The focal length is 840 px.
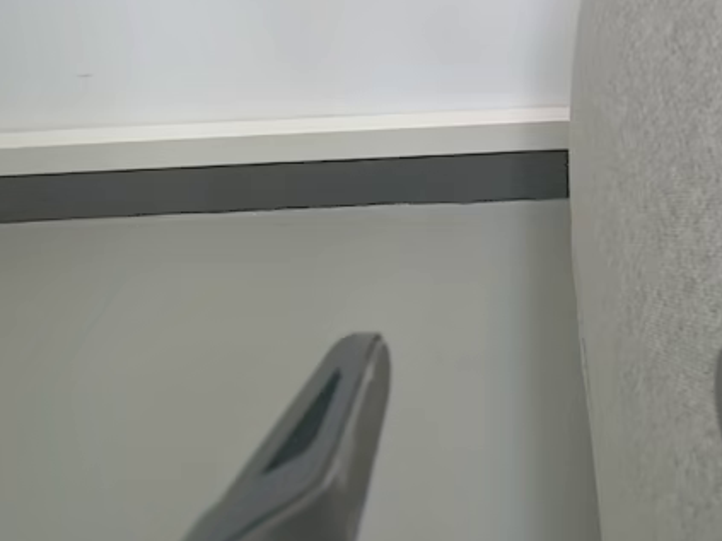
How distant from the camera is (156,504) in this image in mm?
459

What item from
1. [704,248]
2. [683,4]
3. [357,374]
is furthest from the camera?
[683,4]

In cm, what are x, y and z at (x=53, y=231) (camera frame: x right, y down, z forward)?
(-20.2, -2.5, 61.9)

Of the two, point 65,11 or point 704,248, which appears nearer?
point 704,248

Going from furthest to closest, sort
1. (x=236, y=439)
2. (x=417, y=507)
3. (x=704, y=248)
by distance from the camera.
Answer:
(x=236, y=439), (x=417, y=507), (x=704, y=248)

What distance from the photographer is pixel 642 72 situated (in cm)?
20.0

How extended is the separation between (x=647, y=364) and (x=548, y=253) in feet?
1.218

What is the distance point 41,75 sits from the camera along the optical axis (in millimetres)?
557

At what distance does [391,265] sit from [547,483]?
188mm

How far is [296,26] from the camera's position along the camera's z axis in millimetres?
510

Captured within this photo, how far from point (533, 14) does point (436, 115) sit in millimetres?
92

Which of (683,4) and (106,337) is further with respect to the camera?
(106,337)

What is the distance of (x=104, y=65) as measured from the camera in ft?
1.789

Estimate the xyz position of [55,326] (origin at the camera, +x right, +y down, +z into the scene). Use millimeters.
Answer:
(-182, 35, 558)

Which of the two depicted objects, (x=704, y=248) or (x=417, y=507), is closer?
(x=704, y=248)

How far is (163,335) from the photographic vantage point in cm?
53.9

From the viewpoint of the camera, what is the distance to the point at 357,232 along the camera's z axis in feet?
1.884

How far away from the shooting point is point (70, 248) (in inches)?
23.79

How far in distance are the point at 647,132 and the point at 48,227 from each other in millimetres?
512

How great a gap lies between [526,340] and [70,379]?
26.4cm

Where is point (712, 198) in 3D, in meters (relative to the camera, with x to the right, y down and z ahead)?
(0.064, -0.014, 0.146)

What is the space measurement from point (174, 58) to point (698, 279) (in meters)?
0.445

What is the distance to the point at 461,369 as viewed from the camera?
48.2 cm
